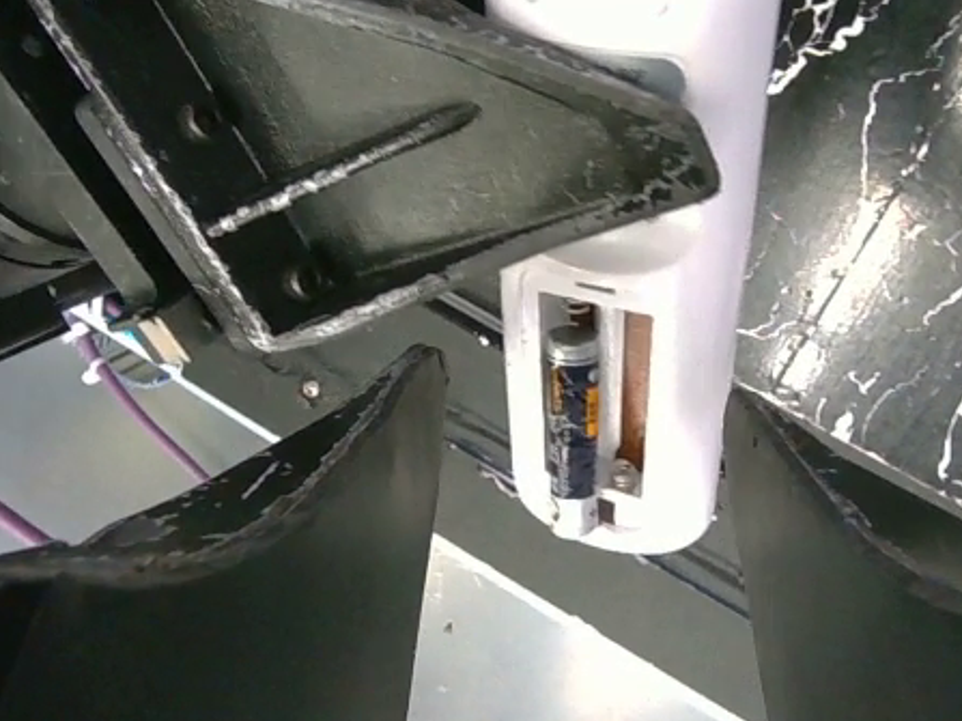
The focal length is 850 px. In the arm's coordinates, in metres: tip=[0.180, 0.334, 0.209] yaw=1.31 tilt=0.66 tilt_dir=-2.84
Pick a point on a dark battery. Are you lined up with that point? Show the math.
Dark battery: at (573, 349)
Going straight down, the gripper lands at: (602, 391)
Gap right in the image ≈ -0.004 m
Gap up in the image ≈ 0.009 m
Image right, in the arm's axes = (cos(yaw), sin(yaw)) = (cos(1.31), sin(1.31)) = (0.258, 0.966)
Image up, in the arm's axes = (-sin(yaw), cos(yaw)) = (-0.966, 0.258)
Move = gap right * image right + gap up * image up = -0.004 * (0.258, 0.966) + 0.009 * (-0.966, 0.258) = (-0.010, -0.002) m
New position = tip + move = (0.180, 0.334) + (-0.010, -0.002) = (0.170, 0.332) m
Distance to move = sqrt((-0.010)^2 + (-0.002)^2) = 0.010 m
Lined up (within 0.02 m)? 0.010 < 0.02, so yes
